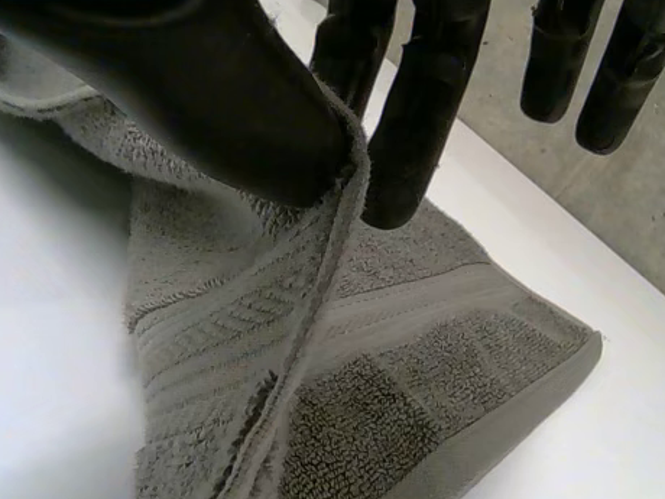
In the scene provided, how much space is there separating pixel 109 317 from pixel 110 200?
7.0 centimetres

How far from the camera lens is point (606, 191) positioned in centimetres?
64.2

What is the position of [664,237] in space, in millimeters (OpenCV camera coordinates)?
(364, -13, 598)

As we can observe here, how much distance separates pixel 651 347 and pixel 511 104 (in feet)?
1.252

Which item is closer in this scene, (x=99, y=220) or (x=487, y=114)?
(x=99, y=220)

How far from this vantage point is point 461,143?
2.244 ft

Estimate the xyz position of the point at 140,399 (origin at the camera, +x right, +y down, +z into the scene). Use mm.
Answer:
(-63, 49, 190)

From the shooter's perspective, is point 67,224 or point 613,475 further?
point 613,475

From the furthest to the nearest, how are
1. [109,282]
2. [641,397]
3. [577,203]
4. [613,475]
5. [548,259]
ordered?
[577,203] → [548,259] → [641,397] → [613,475] → [109,282]

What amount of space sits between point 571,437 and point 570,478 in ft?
0.106

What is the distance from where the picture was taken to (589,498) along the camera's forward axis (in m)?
0.275

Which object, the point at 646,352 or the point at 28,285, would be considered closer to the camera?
the point at 28,285

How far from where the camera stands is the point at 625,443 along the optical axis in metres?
0.330

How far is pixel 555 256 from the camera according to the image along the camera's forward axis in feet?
1.710

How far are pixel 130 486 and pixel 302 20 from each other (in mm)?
757

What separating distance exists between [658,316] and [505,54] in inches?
15.29

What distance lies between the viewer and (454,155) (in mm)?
629

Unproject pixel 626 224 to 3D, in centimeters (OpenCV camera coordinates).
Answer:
(33.6, -2.8, 62.7)

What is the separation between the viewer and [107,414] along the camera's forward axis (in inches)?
7.21

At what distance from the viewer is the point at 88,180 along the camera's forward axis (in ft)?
0.873

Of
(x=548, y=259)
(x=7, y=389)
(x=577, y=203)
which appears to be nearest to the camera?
(x=7, y=389)

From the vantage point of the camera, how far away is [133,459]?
0.174m

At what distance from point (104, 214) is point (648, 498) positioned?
31.7cm
